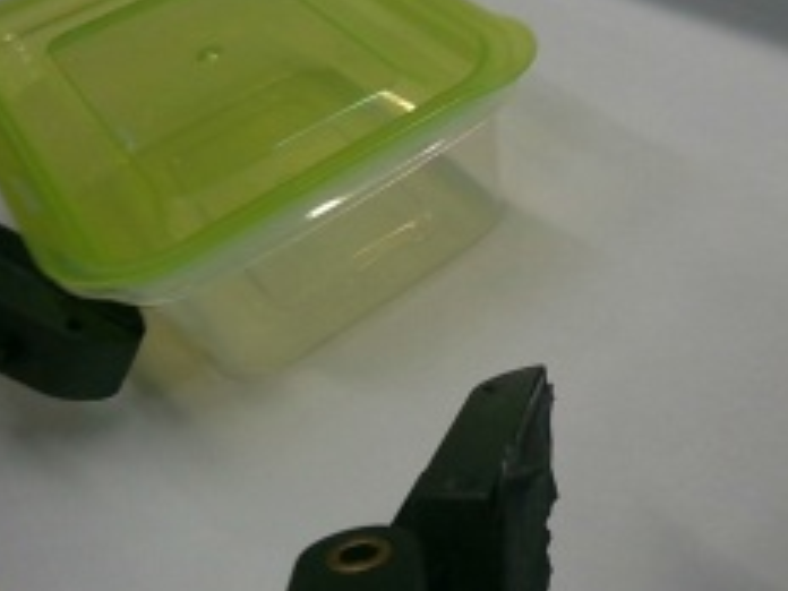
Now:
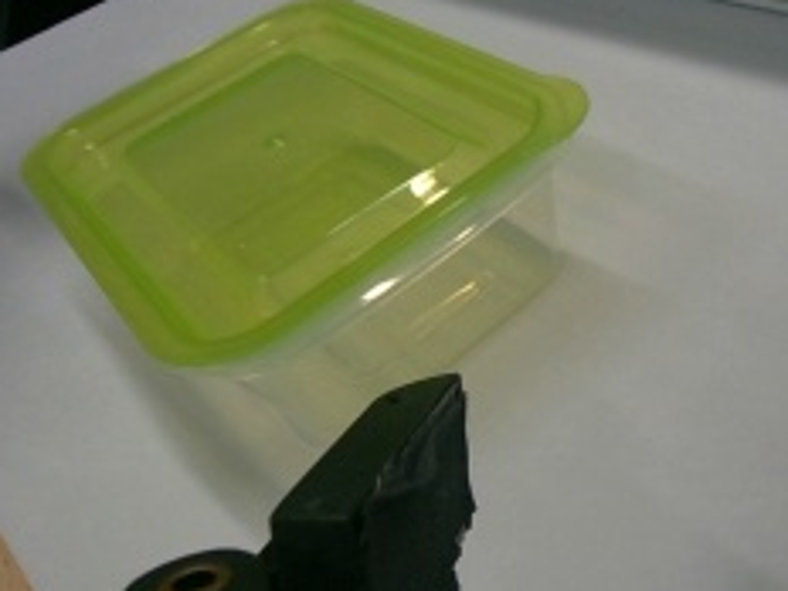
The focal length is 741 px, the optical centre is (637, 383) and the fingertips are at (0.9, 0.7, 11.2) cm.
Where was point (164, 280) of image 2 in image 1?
[73, 190]
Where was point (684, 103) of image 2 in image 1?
[643, 54]
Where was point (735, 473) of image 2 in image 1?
[666, 436]
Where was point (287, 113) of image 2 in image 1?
[225, 24]
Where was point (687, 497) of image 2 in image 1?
[620, 456]
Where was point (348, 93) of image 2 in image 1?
[291, 10]
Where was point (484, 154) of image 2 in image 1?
[425, 90]
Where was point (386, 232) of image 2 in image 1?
[317, 160]
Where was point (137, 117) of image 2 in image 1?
[64, 11]
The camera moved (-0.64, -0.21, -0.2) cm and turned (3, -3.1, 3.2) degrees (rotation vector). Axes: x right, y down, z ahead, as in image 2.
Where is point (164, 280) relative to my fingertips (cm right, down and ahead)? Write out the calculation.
Match in image 1: (73, 190)
Lens distortion: small
Without the rotation = (73, 190) rotated by (-3, 3.1, -3.2) degrees = (131, 266)
Parallax in x = 131 - 164 = -33 px
Pixels from centre = 131 - 637 = -506 px
Depth = (focal length * move right - pixels from centre * move ahead) / parallax = (741 * (-0.64) - (-506) * (-0.2)) / (-33) = (-474.24 - 101.2) / (-33) = -575.44 / (-33) = 17.4 cm
Right of the camera = (x - centre x) * depth / focal length = (164 - 637) * 17.4 / 741 = -11.1 cm
Down from the camera = (y - centre y) * depth / focal length = (280 - 383) * 17.4 / 741 = -2.4 cm
Offset = (right, down, depth) - fingertips = (-11.1, -2.4, 17.4) - (0.9, 0.7, 11.2) = (-12.0, -3.1, 6.2) cm
Between the fingers? no
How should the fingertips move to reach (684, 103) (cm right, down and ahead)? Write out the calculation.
Match in image 1: (643, 54)
Lens distortion: small
Without the rotation = (643, 54) rotated by (-3, 3.1, -3.2) degrees = (666, 98)
Parallax in x = 666 - 684 = -18 px
Pixels from centre = 666 - 637 = 29 px
Depth = (focal length * move right - pixels from centre * move ahead) / parallax = (741 * (-0.64) - 29 * (-0.2)) / (-18) = (-474.24 - (-5.8)) / (-18) = -468.44 / (-18) = 26.0 cm
Right of the camera = (x - centre x) * depth / focal length = (684 - 637) * 26.0 / 741 = 1.6 cm
Down from the camera = (y - centre y) * depth / focal length = (103 - 383) * 26.0 / 741 = -9.8 cm
Offset = (right, down, depth) - fingertips = (1.6, -9.8, 26.0) - (0.9, 0.7, 11.2) = (0.7, -10.5, 14.8) cm
Between the fingers? no
